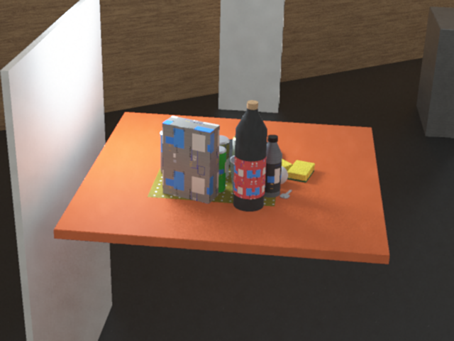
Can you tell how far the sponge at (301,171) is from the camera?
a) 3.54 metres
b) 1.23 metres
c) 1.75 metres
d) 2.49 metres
d
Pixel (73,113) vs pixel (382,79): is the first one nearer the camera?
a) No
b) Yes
b
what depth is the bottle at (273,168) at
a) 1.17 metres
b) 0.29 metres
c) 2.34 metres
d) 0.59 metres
c
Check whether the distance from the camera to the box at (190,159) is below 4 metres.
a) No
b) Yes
b
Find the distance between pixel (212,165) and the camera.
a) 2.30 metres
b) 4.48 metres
a
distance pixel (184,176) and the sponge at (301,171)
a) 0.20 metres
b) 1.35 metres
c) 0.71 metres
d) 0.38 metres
d
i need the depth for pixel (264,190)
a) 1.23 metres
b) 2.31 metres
b
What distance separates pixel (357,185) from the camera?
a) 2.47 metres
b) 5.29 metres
a
